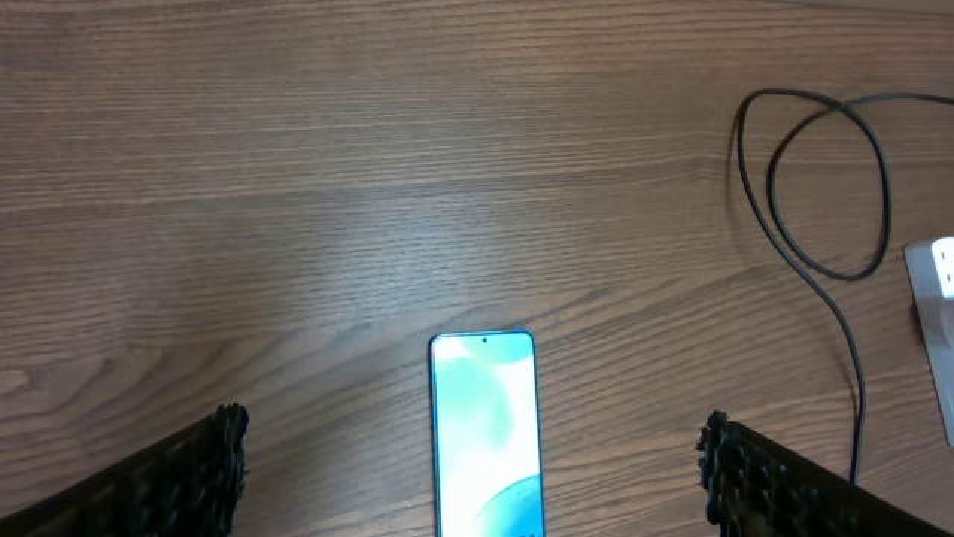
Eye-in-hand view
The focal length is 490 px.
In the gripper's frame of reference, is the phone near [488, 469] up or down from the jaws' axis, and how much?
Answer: 194 millimetres down
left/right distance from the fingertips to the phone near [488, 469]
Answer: 7 millimetres right
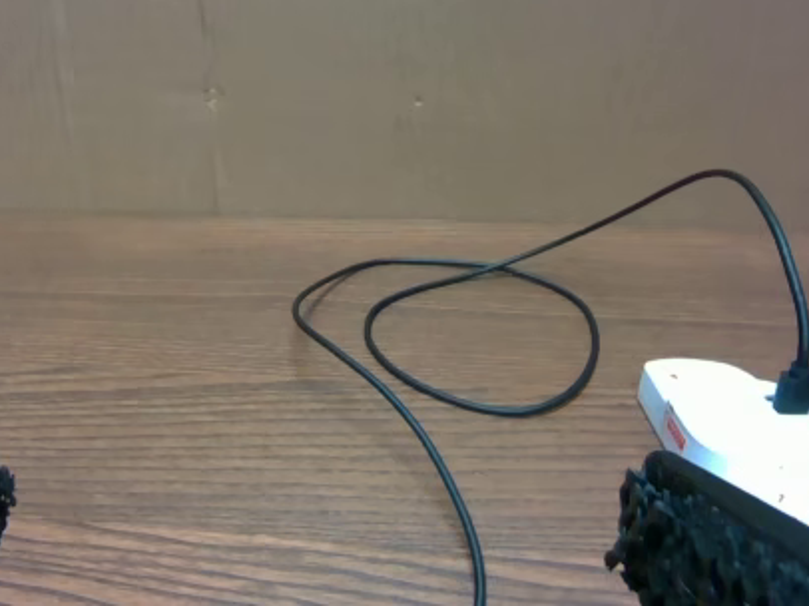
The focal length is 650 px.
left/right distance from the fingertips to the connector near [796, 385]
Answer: 204 millimetres right
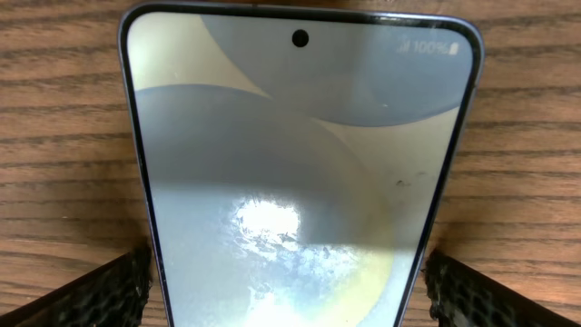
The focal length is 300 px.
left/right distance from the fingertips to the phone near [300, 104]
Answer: 3 millimetres right
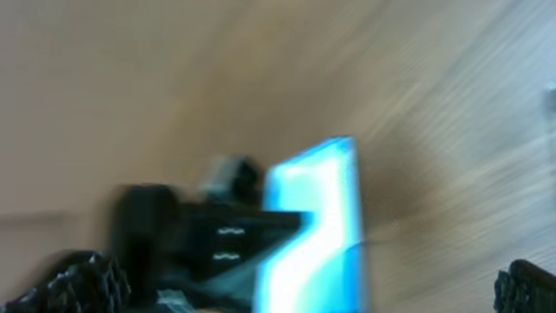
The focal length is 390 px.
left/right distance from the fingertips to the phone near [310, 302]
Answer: 6 millimetres left
